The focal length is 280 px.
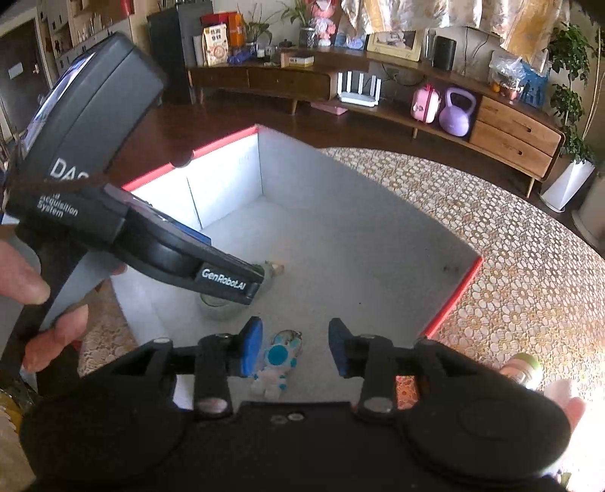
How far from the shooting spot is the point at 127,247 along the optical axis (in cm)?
9.7

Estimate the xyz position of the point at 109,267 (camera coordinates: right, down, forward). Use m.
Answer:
(-0.095, 0.005, 0.120)

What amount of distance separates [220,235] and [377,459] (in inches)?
12.79

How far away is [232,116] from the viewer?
174.3cm

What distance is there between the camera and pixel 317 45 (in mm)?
1414

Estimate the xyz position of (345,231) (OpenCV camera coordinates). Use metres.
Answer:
(0.050, -0.028, 0.292)

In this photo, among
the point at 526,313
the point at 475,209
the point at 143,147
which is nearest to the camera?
the point at 526,313

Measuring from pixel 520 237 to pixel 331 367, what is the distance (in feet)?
1.188

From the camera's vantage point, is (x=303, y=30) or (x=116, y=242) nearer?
(x=116, y=242)

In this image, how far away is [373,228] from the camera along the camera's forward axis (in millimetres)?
258

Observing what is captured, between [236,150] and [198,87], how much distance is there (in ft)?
6.798

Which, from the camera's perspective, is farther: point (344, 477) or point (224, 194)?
point (224, 194)

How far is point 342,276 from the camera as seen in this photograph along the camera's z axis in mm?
298

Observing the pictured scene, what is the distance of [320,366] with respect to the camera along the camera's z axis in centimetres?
23.6

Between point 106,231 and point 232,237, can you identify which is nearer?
point 106,231

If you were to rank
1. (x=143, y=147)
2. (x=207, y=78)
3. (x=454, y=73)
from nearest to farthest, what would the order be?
1. (x=454, y=73)
2. (x=143, y=147)
3. (x=207, y=78)

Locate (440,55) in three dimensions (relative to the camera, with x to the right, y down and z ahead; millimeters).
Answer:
(817, -1154, 1142)

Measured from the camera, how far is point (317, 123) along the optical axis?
162.5cm

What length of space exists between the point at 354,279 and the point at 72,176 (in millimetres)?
266

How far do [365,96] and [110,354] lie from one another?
1756 mm

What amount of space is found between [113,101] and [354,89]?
1.789 meters

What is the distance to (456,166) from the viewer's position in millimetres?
1351

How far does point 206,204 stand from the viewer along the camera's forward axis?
0.328m
